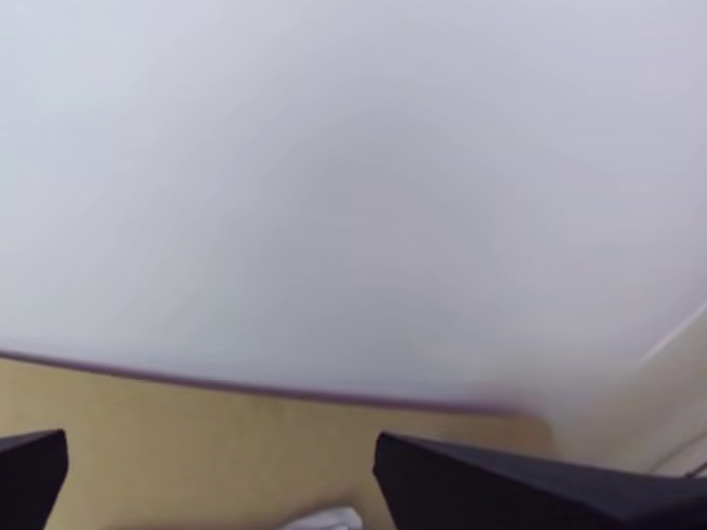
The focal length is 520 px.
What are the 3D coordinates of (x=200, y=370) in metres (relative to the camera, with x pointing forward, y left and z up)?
(0.574, 0.175, -0.122)

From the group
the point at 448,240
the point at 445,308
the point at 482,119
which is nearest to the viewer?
the point at 482,119

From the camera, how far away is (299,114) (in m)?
0.368

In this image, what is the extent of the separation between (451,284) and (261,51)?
35.1cm

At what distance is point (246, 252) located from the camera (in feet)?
1.521

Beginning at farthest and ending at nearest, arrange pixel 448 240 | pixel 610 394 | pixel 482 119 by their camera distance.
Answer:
pixel 610 394, pixel 448 240, pixel 482 119

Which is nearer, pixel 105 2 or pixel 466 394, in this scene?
pixel 105 2

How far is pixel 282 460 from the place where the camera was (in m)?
0.571

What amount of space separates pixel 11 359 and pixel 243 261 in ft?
0.899

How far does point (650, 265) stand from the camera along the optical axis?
26.84 inches

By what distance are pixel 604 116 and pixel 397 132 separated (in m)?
0.217

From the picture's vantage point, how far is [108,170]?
1.149 ft

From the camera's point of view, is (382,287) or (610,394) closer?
(382,287)

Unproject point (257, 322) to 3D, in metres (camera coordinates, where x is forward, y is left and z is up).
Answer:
(0.541, 0.101, -0.060)

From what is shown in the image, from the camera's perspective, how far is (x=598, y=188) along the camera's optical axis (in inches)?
20.58

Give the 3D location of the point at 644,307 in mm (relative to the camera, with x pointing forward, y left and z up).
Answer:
(787, -507, -57)

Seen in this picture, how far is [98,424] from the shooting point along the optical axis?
1.536 ft

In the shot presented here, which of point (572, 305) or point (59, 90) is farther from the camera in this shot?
point (572, 305)

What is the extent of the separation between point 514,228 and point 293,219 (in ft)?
0.795

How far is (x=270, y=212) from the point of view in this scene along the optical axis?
43.5 cm

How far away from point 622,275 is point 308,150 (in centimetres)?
52.1

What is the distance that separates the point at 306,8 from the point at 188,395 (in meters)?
0.435

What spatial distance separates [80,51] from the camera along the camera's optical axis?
0.274 meters
